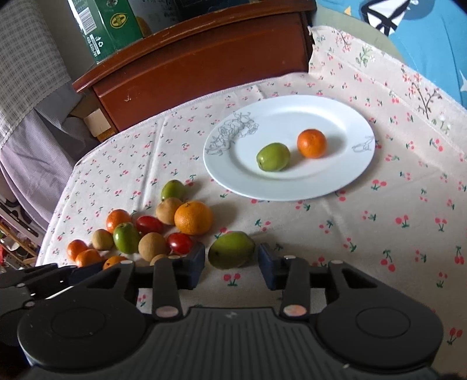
Operator: Of the green fruit at pixel (x=234, y=248) and the small orange at pixel (x=312, y=144), is the green fruit at pixel (x=234, y=248) the one that isn't nearer the camera?
A) yes
B) no
Robot: B
Operator: If the centre marker had to be moved to sit on the small orange at pixel (x=312, y=144), should the marker go left or right?
A) right
B) left
Robot: A
Operator: Imagine wiping the image blank with a sideways stroke beginning at the right border. Does the cherry-print cloth at pixel (x=397, y=223) vanish ahead of the centre point?
A) yes
B) no
Robot: A
